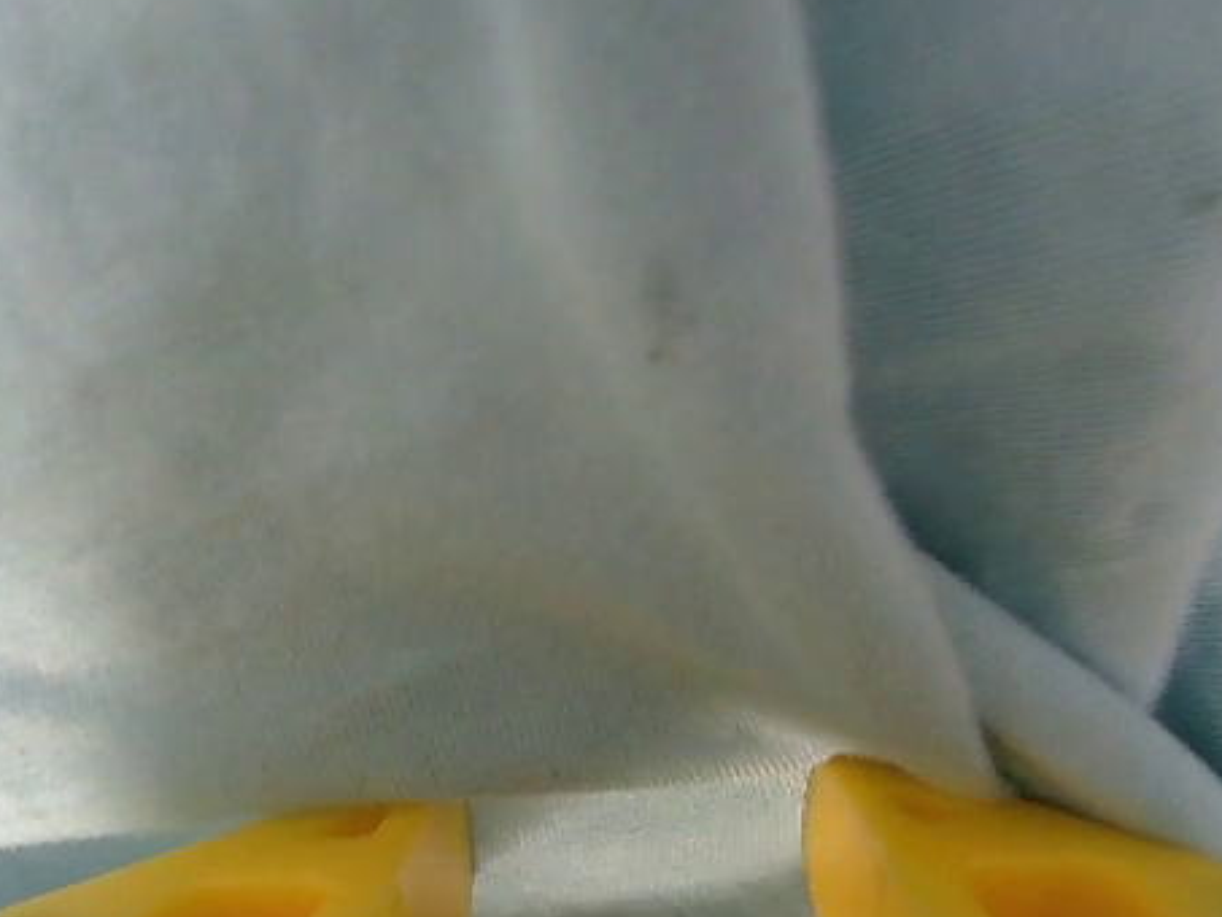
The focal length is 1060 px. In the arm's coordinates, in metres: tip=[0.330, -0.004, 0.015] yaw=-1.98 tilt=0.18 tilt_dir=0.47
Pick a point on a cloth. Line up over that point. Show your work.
Cloth: at (516, 287)
Spot straight below the gripper: (644, 809)
Gap right in the image: about -0.008 m
Gap up in the image: about 0.048 m
Image right, in the arm's axes = (cos(yaw), sin(yaw)) = (cos(-1.98), sin(-1.98)) = (-0.398, -0.917)
Image up, in the arm's axes = (-sin(yaw), cos(yaw)) = (0.917, -0.398)
Move = gap right * image right + gap up * image up = -0.008 * (-0.398, -0.917) + 0.048 * (0.917, -0.398) = (0.047, -0.012) m
New position = tip + move = (0.330, -0.004) + (0.047, -0.012) = (0.377, -0.016) m
Length of the move = sqrt(0.047^2 + (-0.012)^2) = 0.049 m
Already lined up (within 0.02 m)? 0.049 >= 0.02, so no
